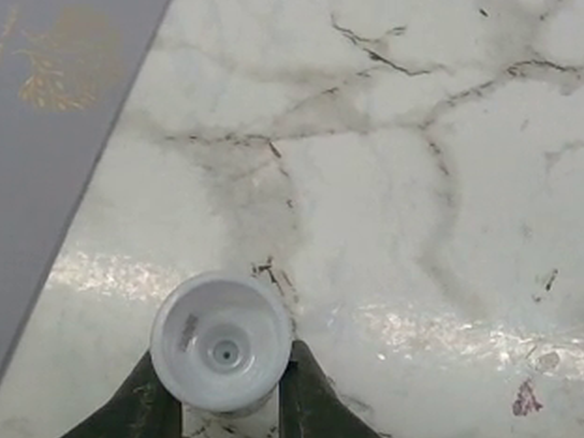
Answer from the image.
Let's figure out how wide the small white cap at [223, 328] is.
around 0.020 m
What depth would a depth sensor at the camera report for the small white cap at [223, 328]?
around 0.107 m
